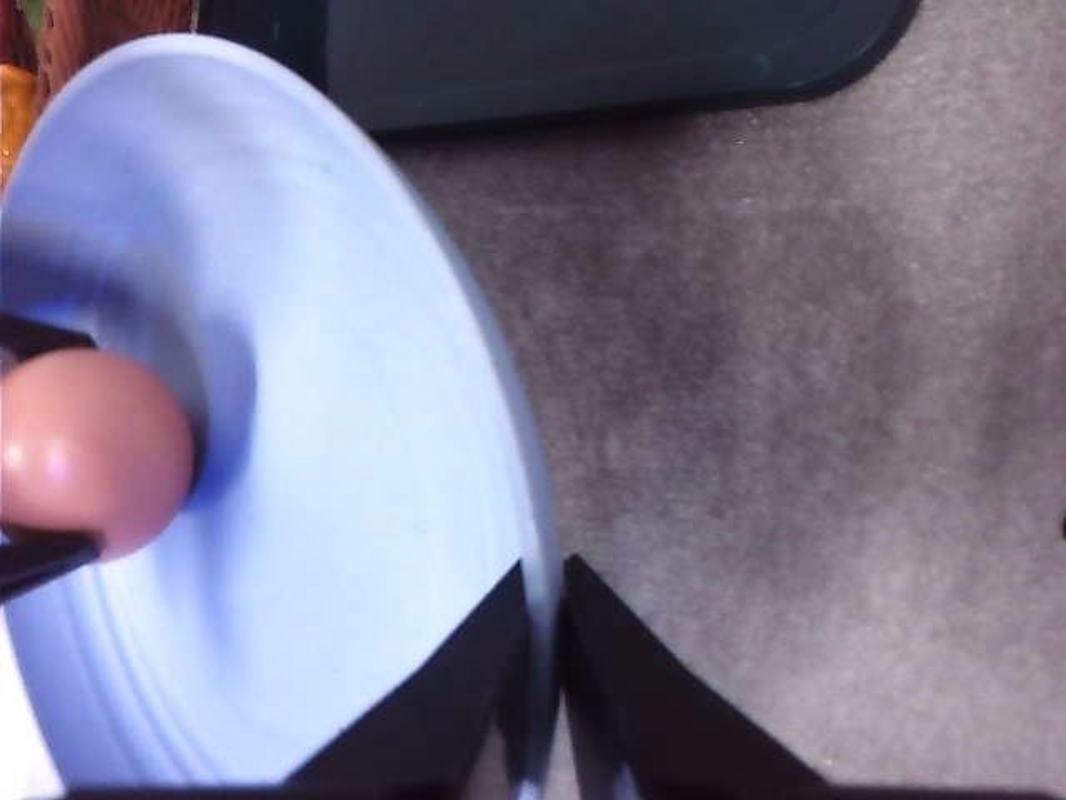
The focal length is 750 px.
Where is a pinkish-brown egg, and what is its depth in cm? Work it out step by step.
Location: (94, 432)
Endpoints: (96, 350), (96, 532)
Size in the image = 532 - 350 = 182 px
Physical size ~ 4.2 cm
Distance from the camera = focal length * physical size / size in the image = 750 * 4.2 / 182 = 17.3 cm
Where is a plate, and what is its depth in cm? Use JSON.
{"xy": [205, 217], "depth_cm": 17.0}
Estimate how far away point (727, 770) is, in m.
0.067
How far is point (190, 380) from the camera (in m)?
0.191
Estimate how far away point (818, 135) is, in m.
0.174
